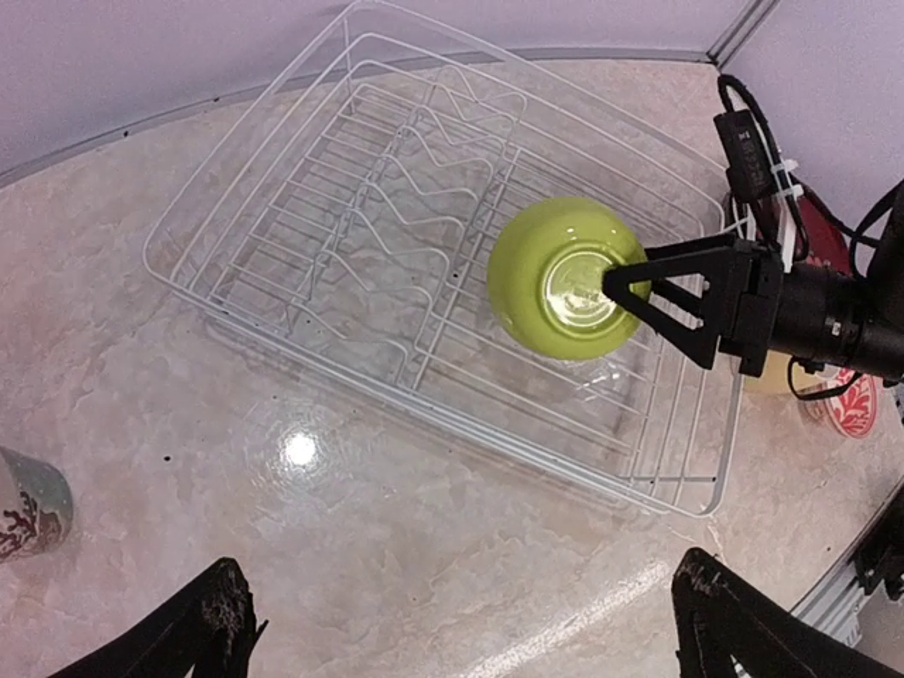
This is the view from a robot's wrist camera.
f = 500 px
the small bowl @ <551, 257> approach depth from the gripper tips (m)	0.212
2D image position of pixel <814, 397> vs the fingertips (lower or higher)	higher
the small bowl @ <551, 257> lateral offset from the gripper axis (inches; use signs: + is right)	+2.2
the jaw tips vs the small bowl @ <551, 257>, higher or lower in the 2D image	lower
